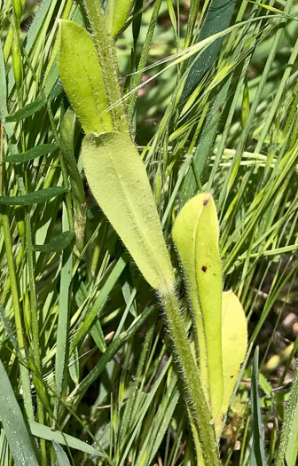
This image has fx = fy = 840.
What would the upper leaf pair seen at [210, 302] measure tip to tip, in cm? 4.1 cm.
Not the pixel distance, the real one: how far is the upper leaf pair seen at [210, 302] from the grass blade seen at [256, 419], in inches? 0.8 in.
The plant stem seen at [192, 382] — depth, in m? 0.150 m.
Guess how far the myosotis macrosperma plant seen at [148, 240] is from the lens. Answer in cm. 14.6 cm.
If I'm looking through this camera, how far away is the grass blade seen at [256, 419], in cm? 14.1 cm.
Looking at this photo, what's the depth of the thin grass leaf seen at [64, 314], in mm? 154 mm.
